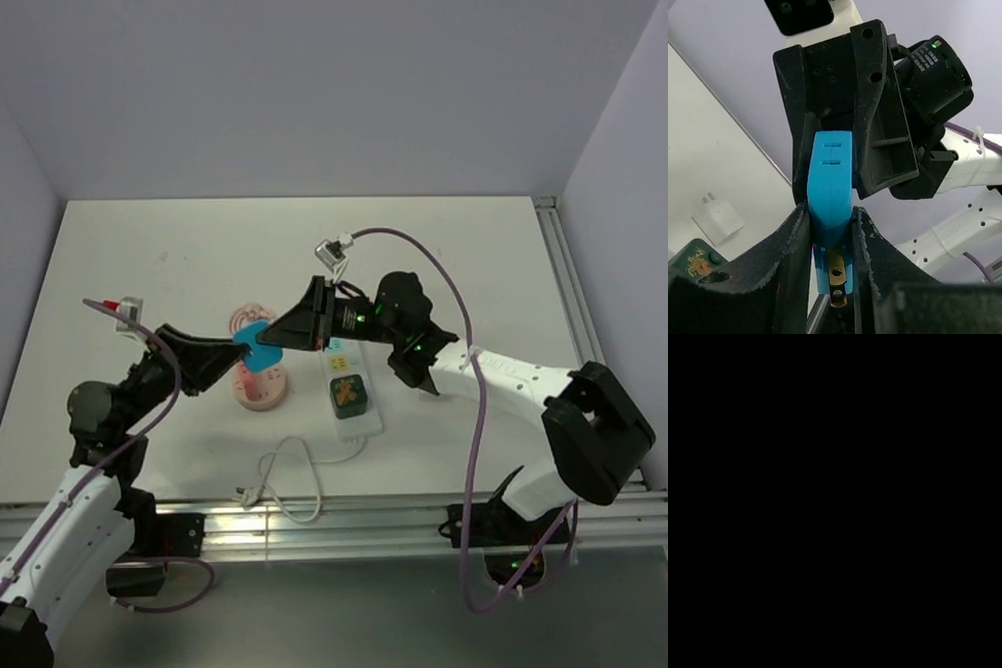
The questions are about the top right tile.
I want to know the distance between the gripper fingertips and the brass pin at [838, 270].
2.4 cm
